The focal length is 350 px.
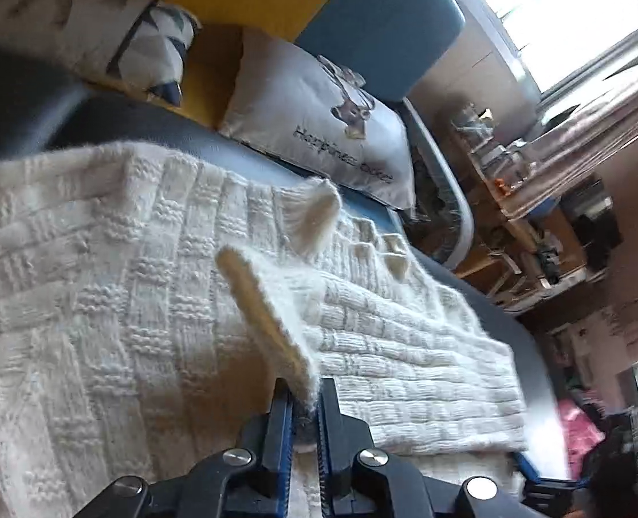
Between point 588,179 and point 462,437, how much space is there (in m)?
2.513

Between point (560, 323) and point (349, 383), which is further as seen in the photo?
point (560, 323)

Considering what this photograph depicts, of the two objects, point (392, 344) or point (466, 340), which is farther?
point (466, 340)

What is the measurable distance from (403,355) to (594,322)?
9.475ft

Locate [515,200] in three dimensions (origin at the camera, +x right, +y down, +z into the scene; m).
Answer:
(0.946, -0.303, 1.487)

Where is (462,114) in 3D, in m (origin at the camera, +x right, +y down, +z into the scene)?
(0.574, -0.589, 1.243)

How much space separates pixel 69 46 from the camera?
356mm

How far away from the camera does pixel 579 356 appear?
2061 millimetres

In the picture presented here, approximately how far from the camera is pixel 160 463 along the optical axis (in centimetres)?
10.5

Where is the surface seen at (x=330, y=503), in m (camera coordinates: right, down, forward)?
(0.003, 0.055, 0.065)

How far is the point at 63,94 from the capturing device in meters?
0.180

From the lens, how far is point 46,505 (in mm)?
65

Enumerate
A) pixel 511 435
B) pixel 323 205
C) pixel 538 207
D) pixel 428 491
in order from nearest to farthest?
pixel 428 491
pixel 323 205
pixel 511 435
pixel 538 207

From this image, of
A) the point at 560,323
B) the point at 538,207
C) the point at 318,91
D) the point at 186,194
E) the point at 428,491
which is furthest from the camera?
the point at 560,323

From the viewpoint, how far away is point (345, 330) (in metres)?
0.208

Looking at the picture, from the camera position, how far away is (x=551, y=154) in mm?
1374

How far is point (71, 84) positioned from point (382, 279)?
0.290 meters

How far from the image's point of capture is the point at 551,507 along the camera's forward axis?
9.54 inches

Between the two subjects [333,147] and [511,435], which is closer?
[511,435]

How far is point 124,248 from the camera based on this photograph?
0.446ft

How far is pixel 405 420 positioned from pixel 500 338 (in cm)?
37.3

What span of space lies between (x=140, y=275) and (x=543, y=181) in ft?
5.937

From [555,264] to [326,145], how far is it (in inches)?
64.10
